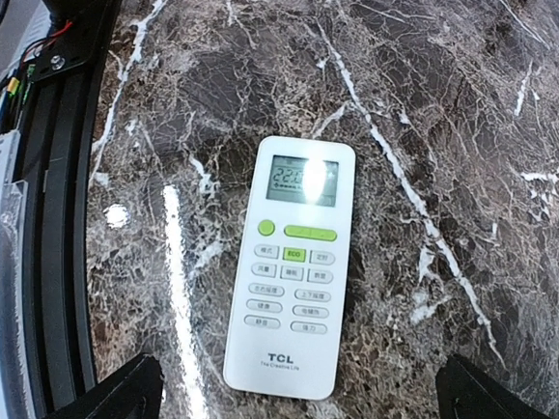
### Please find the distance between the remote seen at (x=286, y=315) and the gripper's fingertips. Reply in plain English.
It measures 2.5in.

